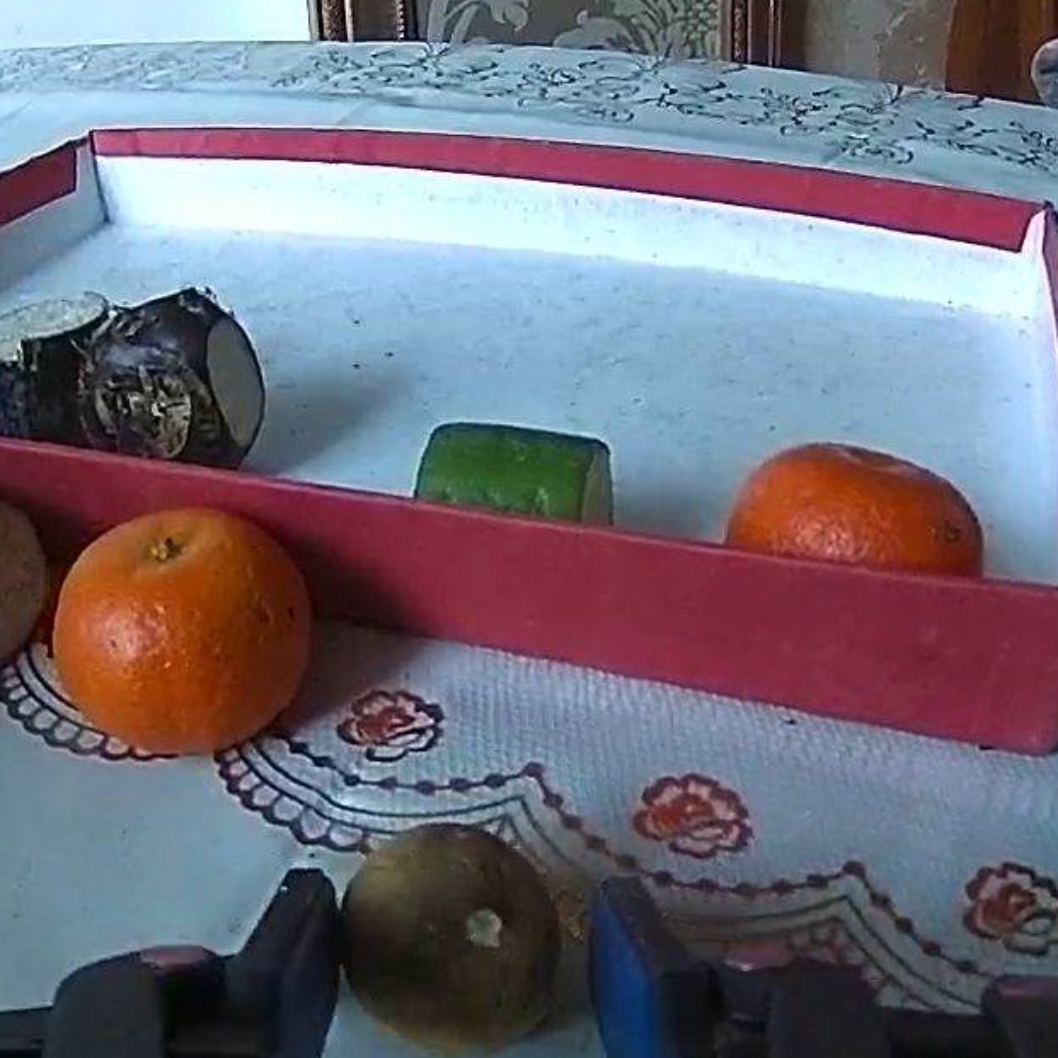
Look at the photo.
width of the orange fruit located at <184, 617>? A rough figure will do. 4 cm.
